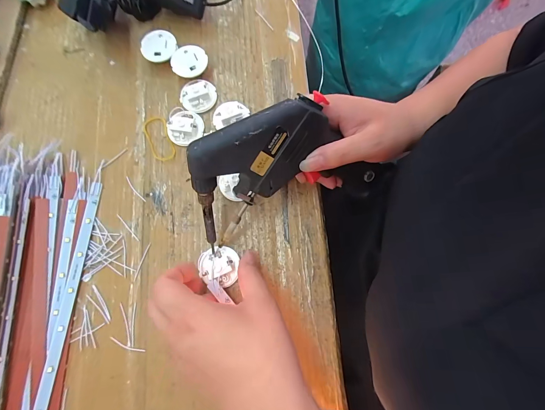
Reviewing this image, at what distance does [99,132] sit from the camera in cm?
30.0

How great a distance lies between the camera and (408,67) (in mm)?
655

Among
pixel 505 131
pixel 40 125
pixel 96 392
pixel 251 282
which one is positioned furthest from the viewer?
pixel 40 125

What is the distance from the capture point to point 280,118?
205mm

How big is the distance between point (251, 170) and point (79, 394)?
25.0 centimetres

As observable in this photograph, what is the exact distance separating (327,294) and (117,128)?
0.280m

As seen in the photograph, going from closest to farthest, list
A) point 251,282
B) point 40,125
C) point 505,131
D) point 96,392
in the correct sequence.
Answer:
point 505,131 → point 251,282 → point 96,392 → point 40,125

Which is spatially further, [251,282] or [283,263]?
[283,263]

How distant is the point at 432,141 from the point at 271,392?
199 mm

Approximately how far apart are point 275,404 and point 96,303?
199 mm

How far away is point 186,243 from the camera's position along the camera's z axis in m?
0.273

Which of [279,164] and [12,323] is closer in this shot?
[279,164]

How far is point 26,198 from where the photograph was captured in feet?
0.872

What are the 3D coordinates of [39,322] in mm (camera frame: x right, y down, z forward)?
(-211, 106, 251)

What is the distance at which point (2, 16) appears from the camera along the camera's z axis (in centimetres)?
33.3

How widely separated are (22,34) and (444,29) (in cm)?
71.8

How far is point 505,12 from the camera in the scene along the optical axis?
4.248ft

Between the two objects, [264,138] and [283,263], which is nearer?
[264,138]

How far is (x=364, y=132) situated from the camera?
223 millimetres

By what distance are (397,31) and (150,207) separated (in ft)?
1.965

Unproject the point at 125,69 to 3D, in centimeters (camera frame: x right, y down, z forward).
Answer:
(-16.9, -15.5, 31.9)

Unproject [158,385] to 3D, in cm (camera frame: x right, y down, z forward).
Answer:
(-10.0, 15.8, 24.3)

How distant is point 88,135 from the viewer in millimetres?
298
